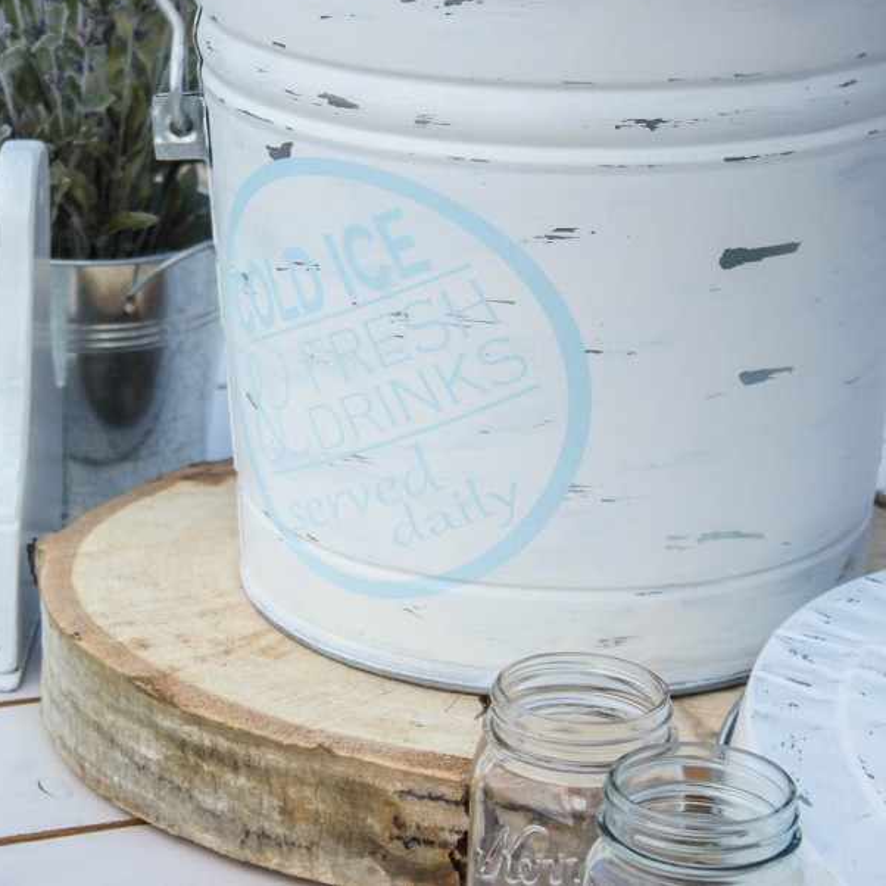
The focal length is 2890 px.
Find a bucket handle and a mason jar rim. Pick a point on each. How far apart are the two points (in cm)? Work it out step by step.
Bucket handle: pixel (155, 273), depth ≈ 148.7 cm
Mason jar rim: pixel (708, 789), depth ≈ 108.1 cm
Difference in the image plane ≈ 29.2 cm
Depth difference = 148.7 - 108.1 = 40.6 cm
Total distance = √(difference in the image plane² + depth difference²) = √(29.2² + 40.6²) = 50.0 cm
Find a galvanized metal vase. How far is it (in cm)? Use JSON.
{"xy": [105, 355], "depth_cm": 150.7}
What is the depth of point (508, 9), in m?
1.159
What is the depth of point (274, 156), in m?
1.238
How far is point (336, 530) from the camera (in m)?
1.281
